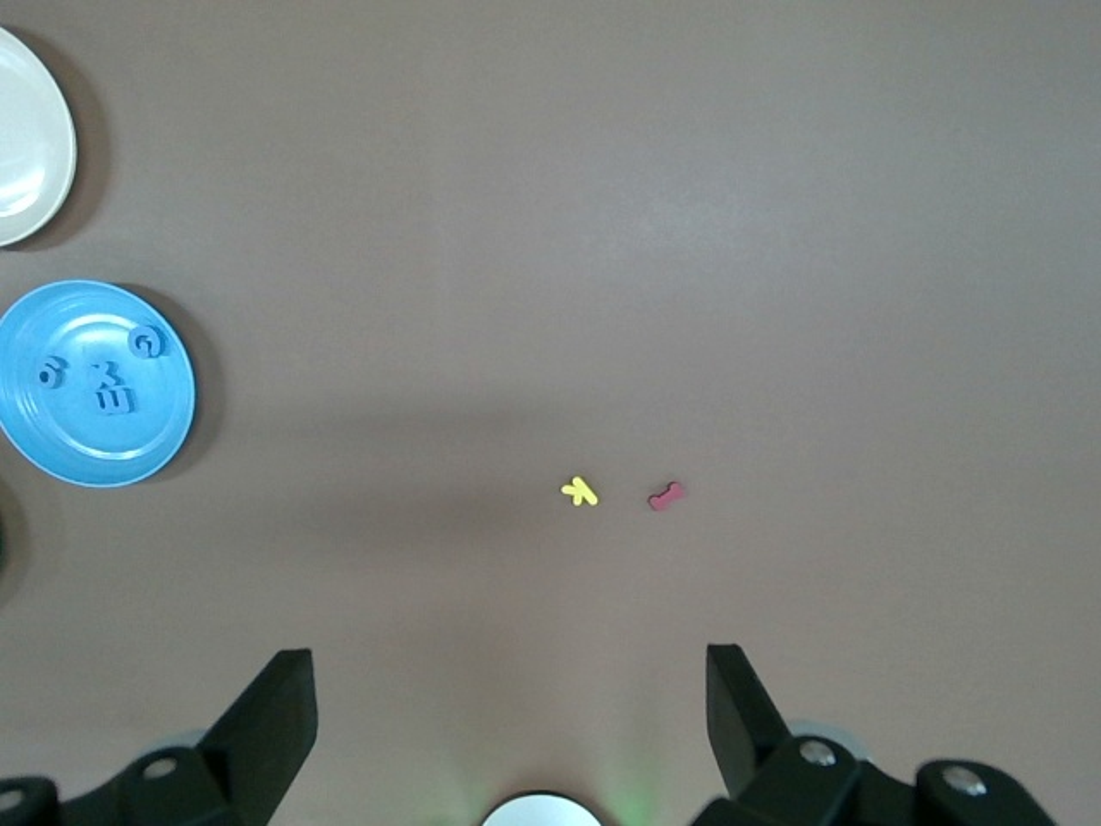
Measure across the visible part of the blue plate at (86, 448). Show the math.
Real size ≈ 19.6 cm
Opposite edges: (98, 283), (98, 486)
Apparent size = 486 − 283 = 203 px
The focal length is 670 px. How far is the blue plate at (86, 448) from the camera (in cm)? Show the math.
Distance from the camera = focal length × real size ÷ apparent size = 670 × 19.6 ÷ 203 = 64.7 cm
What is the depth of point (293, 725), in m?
0.136
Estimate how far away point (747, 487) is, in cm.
65.5
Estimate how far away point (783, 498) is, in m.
0.656
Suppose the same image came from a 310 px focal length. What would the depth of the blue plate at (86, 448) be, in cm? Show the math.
Distance from the camera = focal length × real size ÷ apparent size = 310 × 19.6 ÷ 203 = 29.9 cm
